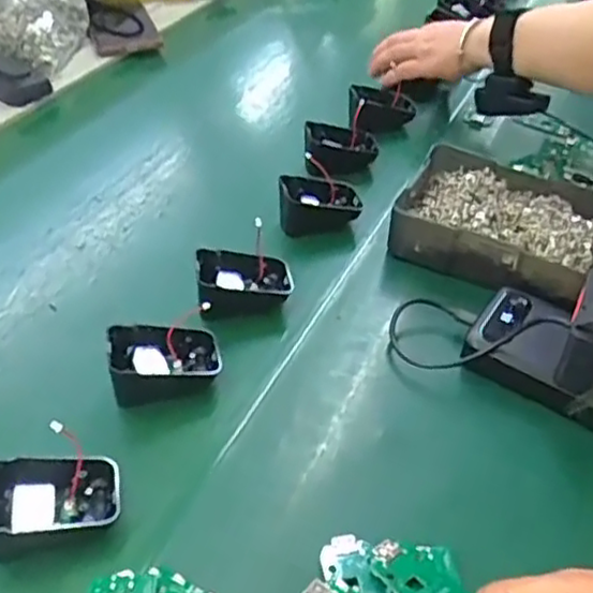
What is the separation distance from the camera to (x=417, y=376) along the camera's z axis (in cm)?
47.9

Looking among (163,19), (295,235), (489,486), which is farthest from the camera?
(163,19)

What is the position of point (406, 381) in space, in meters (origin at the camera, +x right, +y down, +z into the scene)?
(0.074, 0.056, 0.482)

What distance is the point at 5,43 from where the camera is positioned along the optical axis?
2.739 ft

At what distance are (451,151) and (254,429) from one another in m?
0.312

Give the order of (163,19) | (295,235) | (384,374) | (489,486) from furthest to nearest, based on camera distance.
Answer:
(163,19), (295,235), (384,374), (489,486)

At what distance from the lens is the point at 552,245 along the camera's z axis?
548mm

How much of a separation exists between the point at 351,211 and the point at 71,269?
0.747 feet

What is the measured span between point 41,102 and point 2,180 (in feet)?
0.380

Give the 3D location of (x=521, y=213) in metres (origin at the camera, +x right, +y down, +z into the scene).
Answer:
(0.182, -0.067, 0.574)

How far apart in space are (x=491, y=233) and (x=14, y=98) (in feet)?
1.690

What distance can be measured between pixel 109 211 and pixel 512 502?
0.405 metres

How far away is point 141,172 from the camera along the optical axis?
0.696m

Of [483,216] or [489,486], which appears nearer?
[489,486]

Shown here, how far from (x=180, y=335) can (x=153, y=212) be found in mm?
186

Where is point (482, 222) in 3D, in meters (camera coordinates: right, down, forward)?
(0.149, -0.060, 0.573)

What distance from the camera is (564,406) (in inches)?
17.97

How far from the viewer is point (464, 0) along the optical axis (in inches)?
38.34

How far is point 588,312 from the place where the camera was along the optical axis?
43.1cm

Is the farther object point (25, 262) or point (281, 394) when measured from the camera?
point (25, 262)

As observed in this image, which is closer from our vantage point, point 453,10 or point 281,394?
point 281,394

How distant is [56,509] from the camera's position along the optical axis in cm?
40.8

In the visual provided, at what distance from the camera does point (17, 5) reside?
2.793 feet
